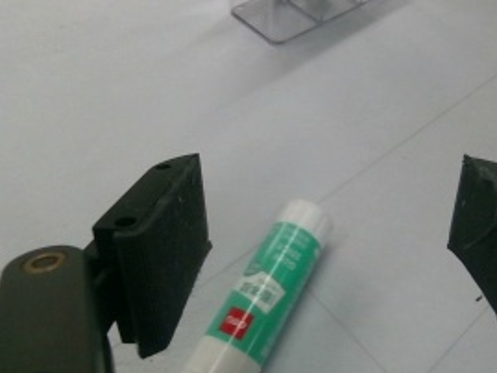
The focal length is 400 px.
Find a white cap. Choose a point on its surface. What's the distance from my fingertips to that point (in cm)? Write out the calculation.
Where the fingertips would meet: pixel (320, 204), depth ≈ 10.8 cm
White cap: pixel (303, 215), depth ≈ 17.5 cm
Forward = object depth − fingertip depth = 17.5 − 10.8 = 6.7 cm
Right of the fingertips ≈ -0.4 cm
Down from the fingertips ≈ 0.2 cm
Straight-line distance = √(forward² + right² + down²) = √(6.7² + (-0.4)² + 0.2²) = 6.7 cm
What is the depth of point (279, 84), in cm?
25.8
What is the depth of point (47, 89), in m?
0.248
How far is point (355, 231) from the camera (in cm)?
20.0
